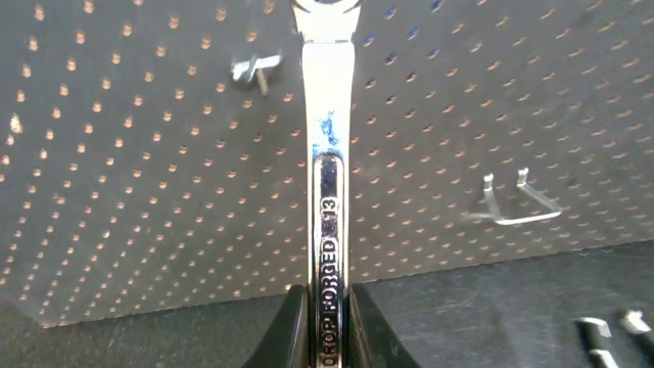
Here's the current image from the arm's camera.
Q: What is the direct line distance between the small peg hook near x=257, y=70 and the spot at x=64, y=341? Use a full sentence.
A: The direct distance between the small peg hook near x=257, y=70 and the spot at x=64, y=341 works out to 0.352 meters.
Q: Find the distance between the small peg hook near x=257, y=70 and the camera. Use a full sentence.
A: The small peg hook near x=257, y=70 lies at roughly 0.197 meters from the camera.
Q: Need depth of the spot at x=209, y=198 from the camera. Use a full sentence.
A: The range from the camera to the spot at x=209, y=198 is 0.256 meters.
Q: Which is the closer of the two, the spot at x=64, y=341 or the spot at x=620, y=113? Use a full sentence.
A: Comparing how far the spot at x=64, y=341 and the spot at x=620, y=113 are from the camera, the nearer is the spot at x=620, y=113.
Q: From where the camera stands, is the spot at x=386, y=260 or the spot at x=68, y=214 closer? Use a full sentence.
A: Of the spot at x=386, y=260 and the spot at x=68, y=214, the one in front from the camera's view is the spot at x=68, y=214.
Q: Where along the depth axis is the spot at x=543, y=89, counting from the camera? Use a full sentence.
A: Seen from the camera, the spot at x=543, y=89 lies at a depth of 0.217 meters.
